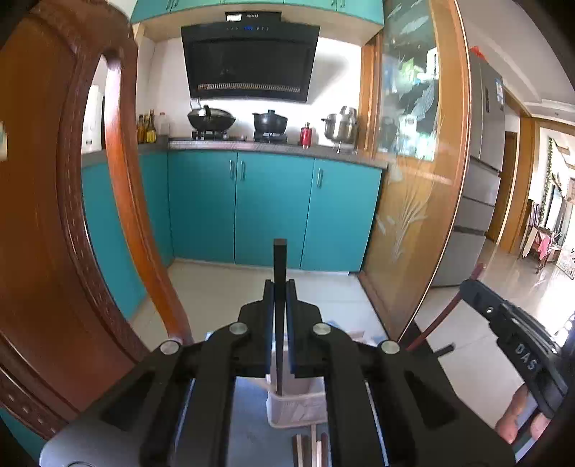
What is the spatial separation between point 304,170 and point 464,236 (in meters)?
1.24

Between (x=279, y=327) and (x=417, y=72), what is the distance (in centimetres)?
131.7

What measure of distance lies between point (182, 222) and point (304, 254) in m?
0.78

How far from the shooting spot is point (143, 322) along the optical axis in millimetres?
845

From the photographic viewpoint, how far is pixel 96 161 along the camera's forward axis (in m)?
0.54

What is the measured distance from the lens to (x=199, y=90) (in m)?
1.30

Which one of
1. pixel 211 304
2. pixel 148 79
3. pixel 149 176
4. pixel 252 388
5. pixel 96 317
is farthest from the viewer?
pixel 148 79

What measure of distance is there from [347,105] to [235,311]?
163.2 centimetres

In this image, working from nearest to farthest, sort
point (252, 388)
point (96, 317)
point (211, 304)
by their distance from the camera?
point (96, 317) < point (252, 388) < point (211, 304)

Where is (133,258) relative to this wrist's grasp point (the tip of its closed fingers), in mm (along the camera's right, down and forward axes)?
(-184, -1, 109)

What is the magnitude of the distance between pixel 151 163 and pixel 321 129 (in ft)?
3.97

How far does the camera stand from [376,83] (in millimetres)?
1219

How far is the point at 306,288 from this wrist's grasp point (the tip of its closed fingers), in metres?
1.23

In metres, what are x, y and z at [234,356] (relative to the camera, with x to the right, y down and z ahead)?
(-0.015, 0.043, 0.067)

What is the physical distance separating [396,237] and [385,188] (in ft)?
1.08

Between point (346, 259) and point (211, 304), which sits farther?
point (346, 259)

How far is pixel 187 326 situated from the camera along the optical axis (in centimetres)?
32.7

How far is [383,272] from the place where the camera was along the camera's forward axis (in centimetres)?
115.0

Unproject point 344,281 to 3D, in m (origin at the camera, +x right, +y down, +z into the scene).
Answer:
(0.448, 0.331, 1.405)

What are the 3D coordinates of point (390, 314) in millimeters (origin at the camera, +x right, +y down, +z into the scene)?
(594, 437, 1003)

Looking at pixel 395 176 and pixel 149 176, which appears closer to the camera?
pixel 149 176

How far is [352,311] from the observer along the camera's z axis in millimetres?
1143

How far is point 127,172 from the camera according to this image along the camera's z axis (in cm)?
20.6

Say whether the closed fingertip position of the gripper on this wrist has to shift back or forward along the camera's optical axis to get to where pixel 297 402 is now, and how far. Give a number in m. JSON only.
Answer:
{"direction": "forward", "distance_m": 0.058}

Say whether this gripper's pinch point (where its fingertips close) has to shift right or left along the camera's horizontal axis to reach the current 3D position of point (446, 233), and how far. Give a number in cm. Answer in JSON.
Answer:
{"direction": "right", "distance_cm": 64.6}

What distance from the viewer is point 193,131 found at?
4.093 ft

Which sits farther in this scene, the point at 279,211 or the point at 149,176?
the point at 279,211
